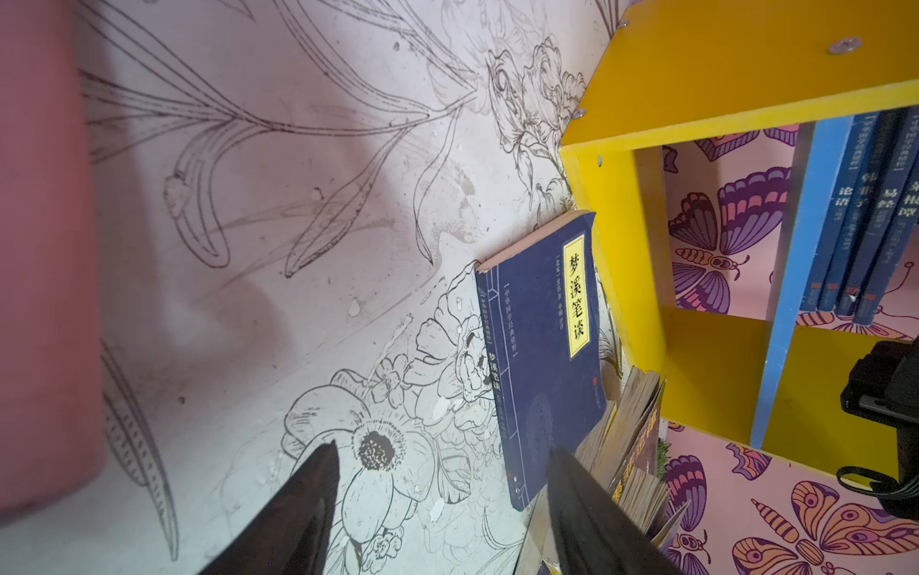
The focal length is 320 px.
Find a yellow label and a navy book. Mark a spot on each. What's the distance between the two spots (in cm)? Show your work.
Yellow label: at (572, 254), depth ≈ 24.8 cm
Navy book: at (537, 282), depth ≈ 22.2 cm
Gap across the image ≈ 4.0 cm
Depth gap = 24.8 - 22.2 = 2.6 cm
Distance = √(gap across the image² + depth gap²) = √(4.0² + 2.6²) = 4.8 cm
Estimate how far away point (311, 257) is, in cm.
12.0
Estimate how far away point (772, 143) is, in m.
0.436
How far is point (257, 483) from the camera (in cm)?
11.4
